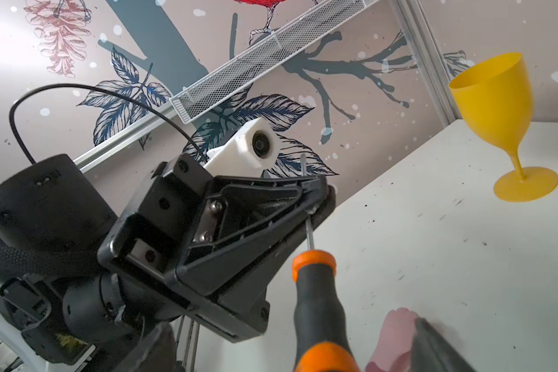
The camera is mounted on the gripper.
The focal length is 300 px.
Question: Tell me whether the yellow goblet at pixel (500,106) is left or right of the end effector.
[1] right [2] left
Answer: [1] right

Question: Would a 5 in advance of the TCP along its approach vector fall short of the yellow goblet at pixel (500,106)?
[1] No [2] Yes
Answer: [2] Yes

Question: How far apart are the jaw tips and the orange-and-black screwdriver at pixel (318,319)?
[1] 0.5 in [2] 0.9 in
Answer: [1] 0.5 in

